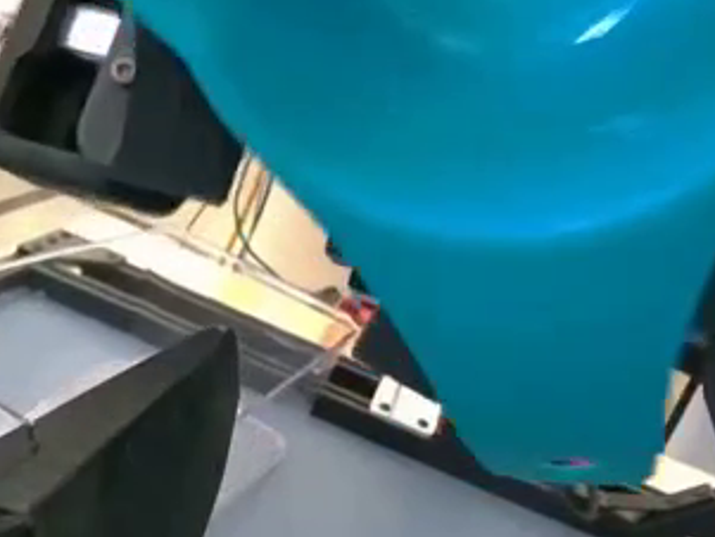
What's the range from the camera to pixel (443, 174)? About 9.0 cm.
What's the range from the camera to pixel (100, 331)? About 57.3 cm.
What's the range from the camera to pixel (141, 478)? About 7.8 cm.
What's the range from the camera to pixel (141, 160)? About 13.7 cm.
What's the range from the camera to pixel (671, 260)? About 8.7 cm.
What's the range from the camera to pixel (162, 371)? About 9.1 cm.
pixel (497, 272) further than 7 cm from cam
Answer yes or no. Yes.
